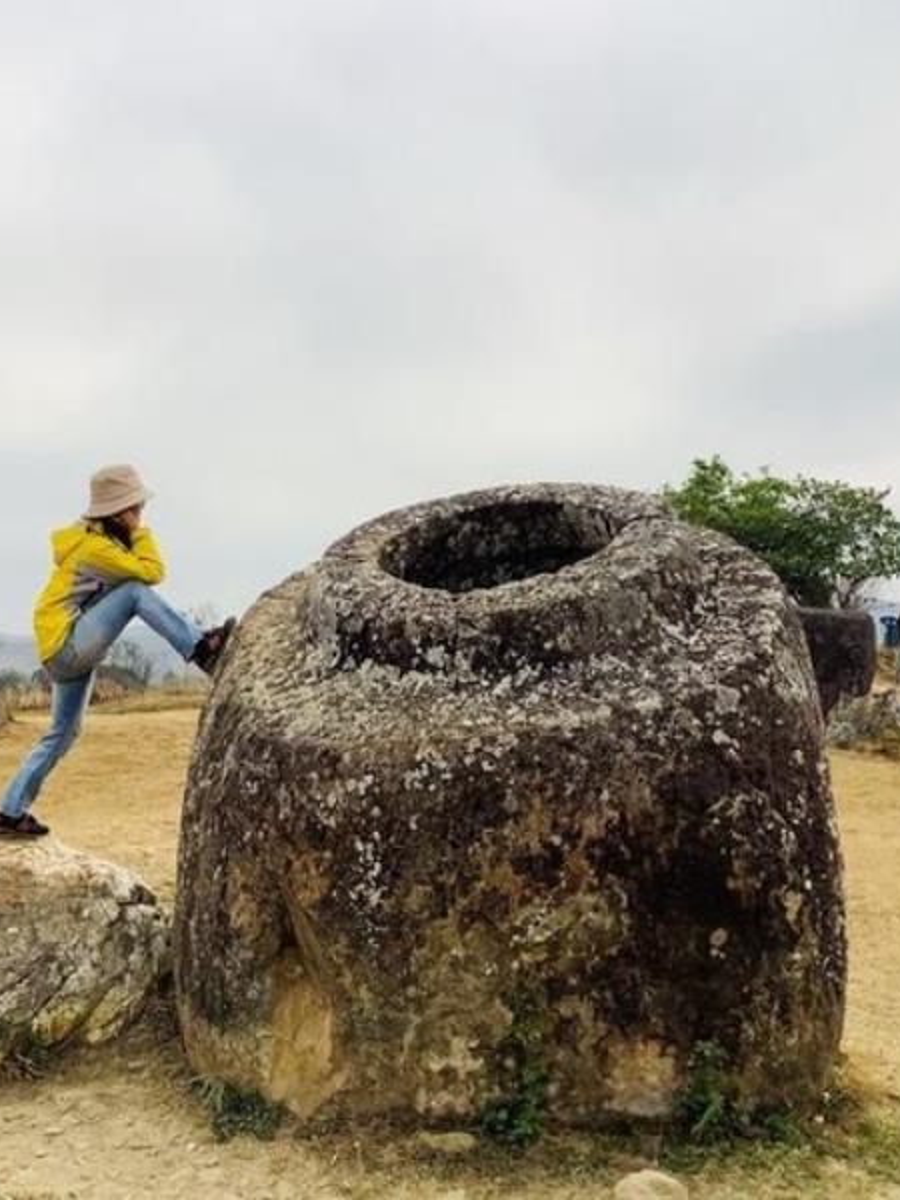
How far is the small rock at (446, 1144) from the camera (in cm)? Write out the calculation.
Endpoints: (414, 1144), (479, 1144)
Actual span ≈ 21.1 cm
Apparent span = 479 − 414 = 65 px
Focal length ≈ 1340 px
Depth = focal length × actual span ÷ apparent span = 1340 × 21.1 ÷ 65 = 435.0 cm
